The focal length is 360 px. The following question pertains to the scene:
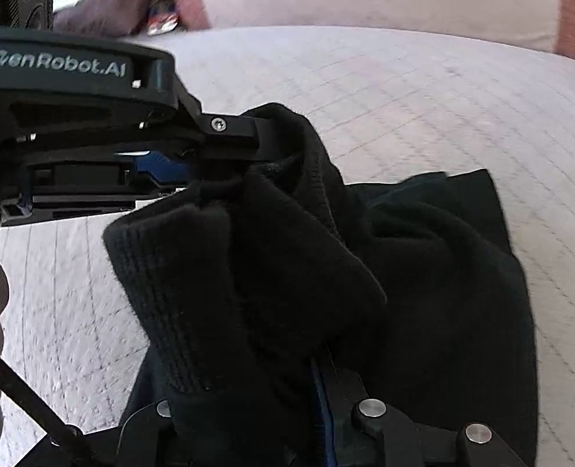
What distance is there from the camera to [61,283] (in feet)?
0.752

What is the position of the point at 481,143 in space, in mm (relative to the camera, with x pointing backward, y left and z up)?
(-272, -170, 79)

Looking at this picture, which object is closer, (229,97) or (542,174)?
(542,174)

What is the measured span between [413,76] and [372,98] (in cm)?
7.1

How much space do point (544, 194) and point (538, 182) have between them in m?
0.013

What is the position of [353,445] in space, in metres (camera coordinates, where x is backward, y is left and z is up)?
(-0.067, -0.015, -0.046)

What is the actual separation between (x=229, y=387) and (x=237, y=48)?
0.483 meters

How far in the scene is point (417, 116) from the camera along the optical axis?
0.992ft

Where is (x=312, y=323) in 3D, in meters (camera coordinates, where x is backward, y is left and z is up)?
(-0.098, -0.007, -0.025)

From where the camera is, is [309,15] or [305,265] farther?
[309,15]

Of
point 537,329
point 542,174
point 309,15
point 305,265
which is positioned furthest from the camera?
point 309,15

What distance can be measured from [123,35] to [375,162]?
1.993 feet

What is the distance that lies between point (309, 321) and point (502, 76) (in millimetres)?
413

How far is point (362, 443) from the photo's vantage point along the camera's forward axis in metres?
0.068

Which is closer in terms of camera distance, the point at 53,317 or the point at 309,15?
the point at 53,317

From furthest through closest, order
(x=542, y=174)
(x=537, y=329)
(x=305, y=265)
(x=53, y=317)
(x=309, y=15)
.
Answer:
1. (x=309, y=15)
2. (x=542, y=174)
3. (x=53, y=317)
4. (x=537, y=329)
5. (x=305, y=265)

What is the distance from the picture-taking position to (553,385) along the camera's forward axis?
0.471 feet

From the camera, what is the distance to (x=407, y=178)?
256mm

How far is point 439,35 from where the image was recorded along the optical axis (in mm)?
430

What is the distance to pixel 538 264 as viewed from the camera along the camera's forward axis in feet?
0.637

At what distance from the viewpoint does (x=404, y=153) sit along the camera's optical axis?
0.274 meters

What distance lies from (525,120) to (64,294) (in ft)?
1.439

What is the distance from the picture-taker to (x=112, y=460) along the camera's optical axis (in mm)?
58
